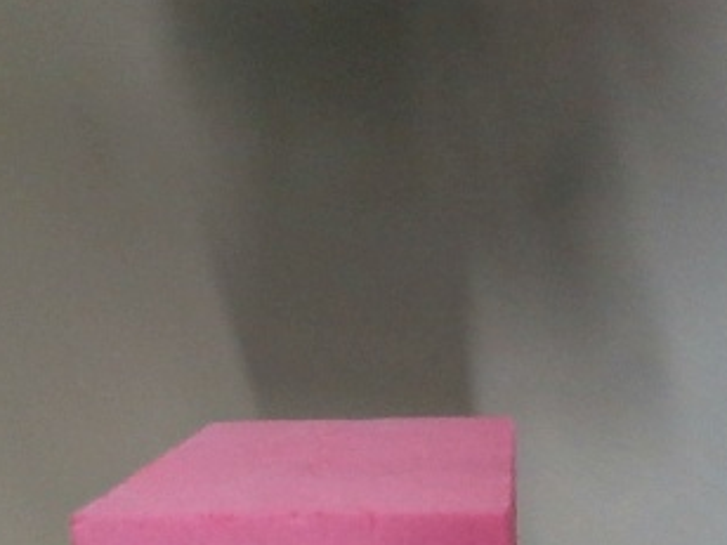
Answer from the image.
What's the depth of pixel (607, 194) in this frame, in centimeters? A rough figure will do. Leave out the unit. 23
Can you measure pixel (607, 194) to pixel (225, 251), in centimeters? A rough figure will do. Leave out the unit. 11
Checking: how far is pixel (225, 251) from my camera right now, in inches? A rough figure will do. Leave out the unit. 11
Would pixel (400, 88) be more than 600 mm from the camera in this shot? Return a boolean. false
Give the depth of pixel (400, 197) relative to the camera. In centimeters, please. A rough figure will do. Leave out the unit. 25
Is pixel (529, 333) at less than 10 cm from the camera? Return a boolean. false
